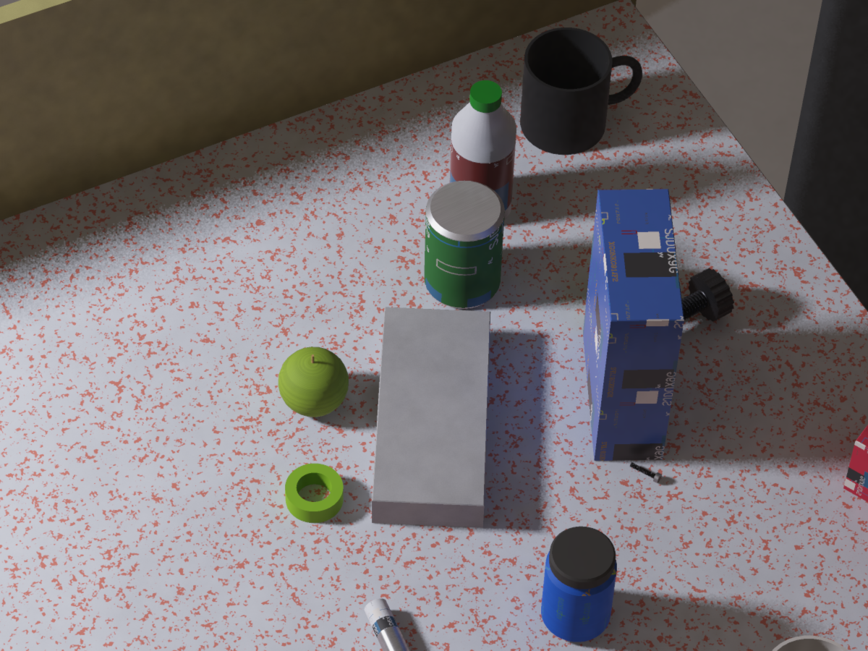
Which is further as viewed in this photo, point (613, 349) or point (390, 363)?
point (390, 363)

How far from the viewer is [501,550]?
2333 millimetres

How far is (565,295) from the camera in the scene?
2.51 metres

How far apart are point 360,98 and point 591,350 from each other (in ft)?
1.40

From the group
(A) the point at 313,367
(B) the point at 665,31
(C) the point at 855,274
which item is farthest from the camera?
(B) the point at 665,31

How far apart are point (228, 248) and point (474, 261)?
25.9 cm

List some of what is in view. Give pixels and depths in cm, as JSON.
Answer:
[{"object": "mug", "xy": [570, 90], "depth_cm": 255.0}, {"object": "can", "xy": [464, 244], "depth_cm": 241.8}]

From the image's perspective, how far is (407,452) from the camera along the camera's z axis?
2.35 meters

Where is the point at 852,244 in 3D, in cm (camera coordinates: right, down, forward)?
(49.9, -9.7, 310.1)

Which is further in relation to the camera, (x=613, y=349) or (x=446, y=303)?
(x=446, y=303)

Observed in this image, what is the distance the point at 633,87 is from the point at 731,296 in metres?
0.28

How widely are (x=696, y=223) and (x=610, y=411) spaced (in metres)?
0.32

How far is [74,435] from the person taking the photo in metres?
2.40

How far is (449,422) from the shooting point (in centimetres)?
237.3

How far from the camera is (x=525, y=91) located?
8.506 ft

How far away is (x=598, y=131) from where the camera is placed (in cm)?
262.0

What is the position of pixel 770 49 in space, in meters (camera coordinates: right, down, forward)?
(0.519, -0.426, 4.011)

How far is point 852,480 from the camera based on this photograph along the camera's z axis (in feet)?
7.75
